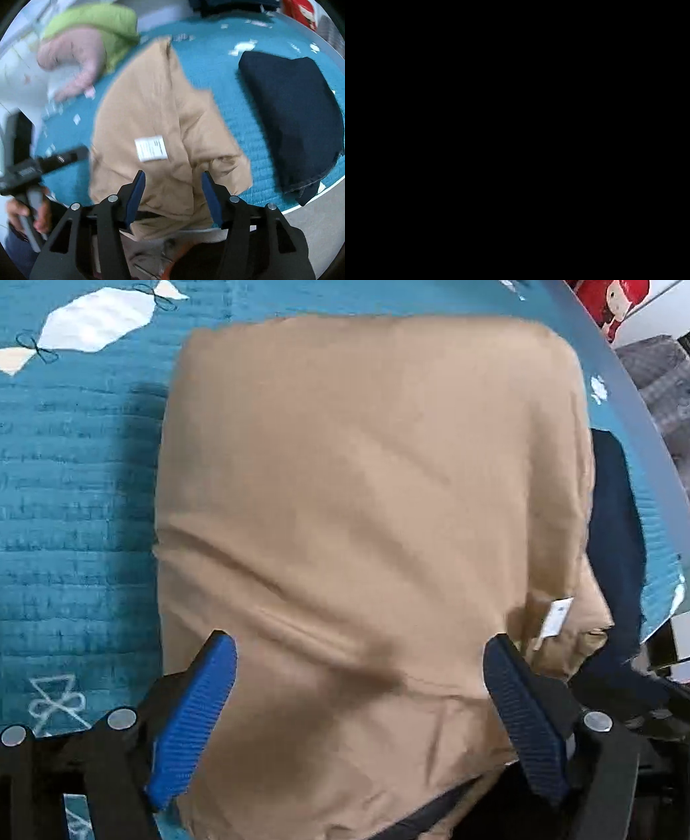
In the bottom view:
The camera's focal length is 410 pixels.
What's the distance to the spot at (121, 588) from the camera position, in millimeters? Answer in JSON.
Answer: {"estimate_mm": 187}
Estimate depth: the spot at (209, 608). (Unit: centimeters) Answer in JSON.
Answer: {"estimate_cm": 14.4}
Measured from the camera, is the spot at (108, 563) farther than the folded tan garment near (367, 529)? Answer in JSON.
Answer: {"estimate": true}
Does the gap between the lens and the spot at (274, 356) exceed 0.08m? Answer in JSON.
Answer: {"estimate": true}
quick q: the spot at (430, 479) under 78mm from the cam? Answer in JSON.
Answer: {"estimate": false}
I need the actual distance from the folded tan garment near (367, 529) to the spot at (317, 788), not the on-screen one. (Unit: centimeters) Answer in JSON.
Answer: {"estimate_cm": 10.2}
